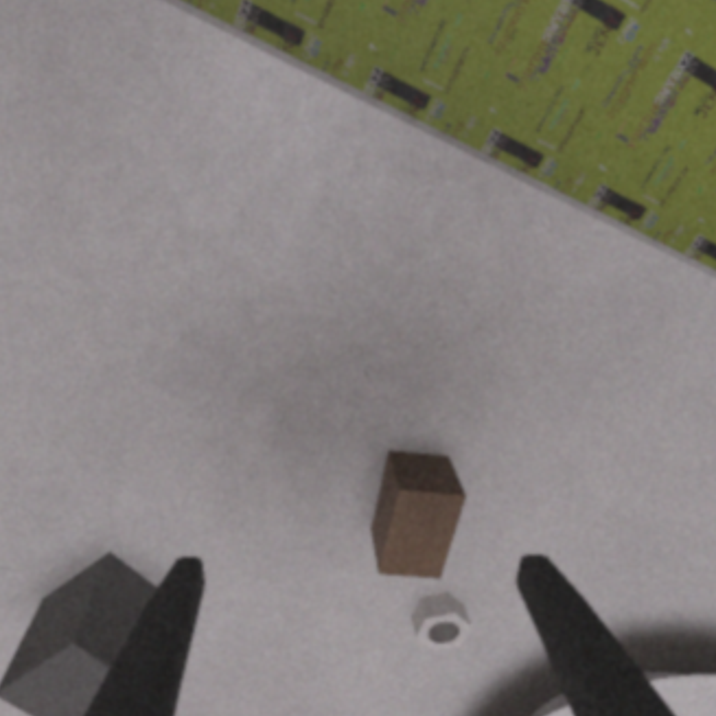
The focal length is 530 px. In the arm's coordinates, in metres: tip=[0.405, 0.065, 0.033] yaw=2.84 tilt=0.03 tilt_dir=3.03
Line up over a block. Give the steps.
Block: pixel (417, 515)
Going straight down, the gripper lands at: (339, 423)
Error right in the image: about 0.023 m
Error up in the image: about -0.022 m
Image right, in the arm's axes = (cos(yaw), sin(yaw)) = (cos(2.84), sin(2.84)) = (-0.955, 0.297)
Image up, in the arm's axes = (-sin(yaw), cos(yaw)) = (-0.297, -0.955)
Move = error right * image right + error up * image up = 0.023 * (-0.955, 0.297) + (-0.022) * (-0.297, -0.955) = (-0.015, 0.028) m
Goal = tip + move = (0.405, 0.065) + (-0.015, 0.028) = (0.390, 0.093) m
Length of the move = sqrt((-0.015)^2 + 0.028^2) = 0.032 m
Lined up to begin with (within 0.02 m)? 0.032 >= 0.02, so no
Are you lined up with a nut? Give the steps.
Nut: pixel (441, 611)
Going straight down, the gripper lands at: (339, 423)
Error right in the image: about 0.039 m
Error up in the image: about -0.082 m
Image right, in the arm's axes = (cos(yaw), sin(yaw)) = (cos(2.84), sin(2.84)) = (-0.955, 0.297)
Image up, in the arm's axes = (-sin(yaw), cos(yaw)) = (-0.297, -0.955)
Move = error right * image right + error up * image up = 0.039 * (-0.955, 0.297) + (-0.082) * (-0.297, -0.955) = (-0.013, 0.090) m
Goal = tip + move = (0.405, 0.065) + (-0.013, 0.090) = (0.392, 0.155) m
Length of the move = sqrt((-0.013)^2 + 0.090^2) = 0.091 m
Lined up (within 0.02 m)? 0.091 >= 0.02, so no
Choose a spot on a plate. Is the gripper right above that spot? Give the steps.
Plate: pixel (714, 714)
Going straight down, the gripper lands at: (339, 423)
Error right in the image: about 0.176 m
Error up in the image: about -0.162 m
Image right, in the arm's axes = (cos(yaw), sin(yaw)) = (cos(2.84), sin(2.84)) = (-0.955, 0.297)
Image up, in the arm's axes = (-sin(yaw), cos(yaw)) = (-0.297, -0.955)
Move = error right * image right + error up * image up = 0.176 * (-0.955, 0.297) + (-0.162) * (-0.297, -0.955) = (-0.120, 0.207) m
Goal = tip + move = (0.405, 0.065) + (-0.120, 0.207) = (0.285, 0.272) m
Length of the move = sqrt((-0.120)^2 + 0.207^2) = 0.239 m
Lined up (within 0.02 m)? 0.239 >= 0.02, so no
